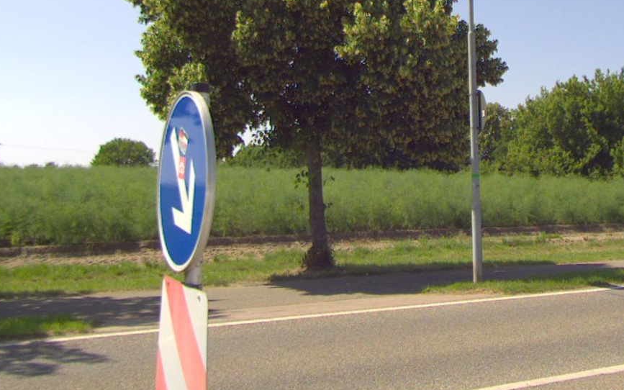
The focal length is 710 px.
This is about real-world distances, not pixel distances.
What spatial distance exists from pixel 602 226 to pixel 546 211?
83.2 inches

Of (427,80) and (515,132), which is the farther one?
(515,132)

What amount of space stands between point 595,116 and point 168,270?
6452cm

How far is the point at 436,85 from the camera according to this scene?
11.1m

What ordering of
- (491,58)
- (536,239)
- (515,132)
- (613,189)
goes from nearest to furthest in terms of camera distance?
(491,58)
(536,239)
(613,189)
(515,132)

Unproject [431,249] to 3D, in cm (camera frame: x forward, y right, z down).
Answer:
(1855, 319, 138)

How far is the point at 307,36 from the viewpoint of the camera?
12266 mm

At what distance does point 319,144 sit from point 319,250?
207 cm

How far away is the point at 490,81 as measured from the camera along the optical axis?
14879 millimetres

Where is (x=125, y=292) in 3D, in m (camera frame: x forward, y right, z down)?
(11.33, -2.85, 1.44)

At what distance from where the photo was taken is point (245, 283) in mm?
12258

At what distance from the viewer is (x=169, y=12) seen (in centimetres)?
1240

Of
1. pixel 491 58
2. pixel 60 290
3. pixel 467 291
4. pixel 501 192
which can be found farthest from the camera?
pixel 501 192

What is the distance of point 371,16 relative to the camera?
11126 mm

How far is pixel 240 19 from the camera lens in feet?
38.3

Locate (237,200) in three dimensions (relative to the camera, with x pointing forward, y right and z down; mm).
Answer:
(20120, -2047, 140)

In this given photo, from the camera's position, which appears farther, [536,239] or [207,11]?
[536,239]

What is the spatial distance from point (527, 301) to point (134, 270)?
9837 millimetres

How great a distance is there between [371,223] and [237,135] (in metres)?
9.17

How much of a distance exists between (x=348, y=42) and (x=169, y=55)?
4233mm

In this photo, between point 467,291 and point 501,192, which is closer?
point 467,291

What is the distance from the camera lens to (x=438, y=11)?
11.1 metres

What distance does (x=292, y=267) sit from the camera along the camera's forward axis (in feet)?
47.2
